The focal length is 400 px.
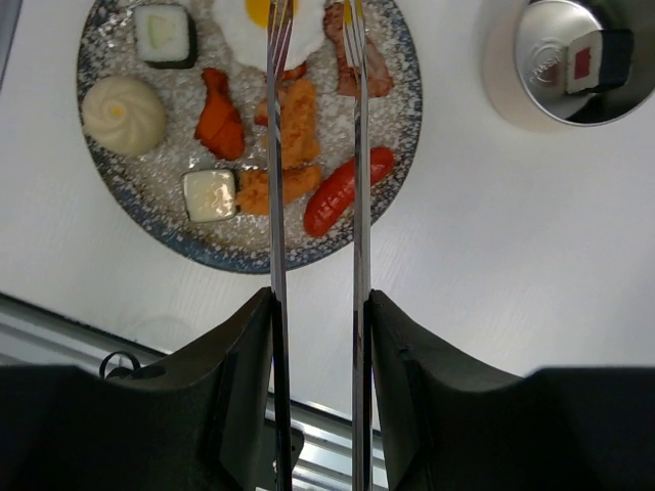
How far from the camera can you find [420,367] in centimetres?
7.8

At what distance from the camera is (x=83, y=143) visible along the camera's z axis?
33.9cm

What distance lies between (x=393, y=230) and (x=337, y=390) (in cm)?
16.4

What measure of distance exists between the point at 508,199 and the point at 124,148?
32.5 centimetres

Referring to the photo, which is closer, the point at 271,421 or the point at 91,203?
the point at 91,203

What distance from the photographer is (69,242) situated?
0.355m

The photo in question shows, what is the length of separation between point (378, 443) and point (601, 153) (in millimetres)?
344

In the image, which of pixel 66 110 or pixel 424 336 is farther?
pixel 66 110

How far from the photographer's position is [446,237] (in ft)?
1.188

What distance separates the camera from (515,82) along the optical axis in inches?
11.21

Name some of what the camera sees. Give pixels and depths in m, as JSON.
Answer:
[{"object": "tabletop", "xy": [491, 256], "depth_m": 0.366}, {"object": "food", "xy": [305, 123], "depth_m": 0.299}, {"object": "plate", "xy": [133, 189], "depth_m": 0.334}]

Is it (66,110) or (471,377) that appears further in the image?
(66,110)

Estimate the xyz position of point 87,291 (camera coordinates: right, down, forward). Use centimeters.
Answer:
(-22.2, 3.8, 36.4)

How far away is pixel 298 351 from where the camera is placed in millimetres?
379

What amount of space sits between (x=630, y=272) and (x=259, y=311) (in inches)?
15.67

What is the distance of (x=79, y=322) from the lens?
14.56 inches

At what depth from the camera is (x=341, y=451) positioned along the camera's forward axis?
0.400 meters

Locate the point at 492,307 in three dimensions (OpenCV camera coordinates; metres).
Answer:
(0.155, 0.055, 0.376)
